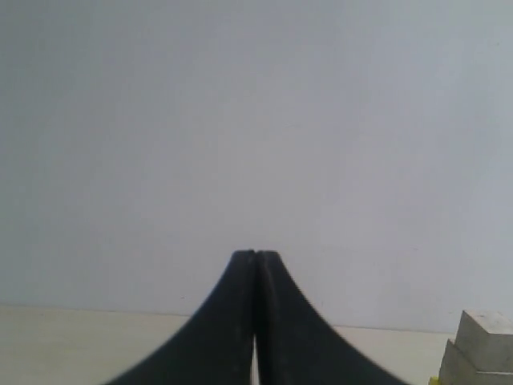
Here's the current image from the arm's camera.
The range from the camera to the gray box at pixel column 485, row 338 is 35.0 centimeters.
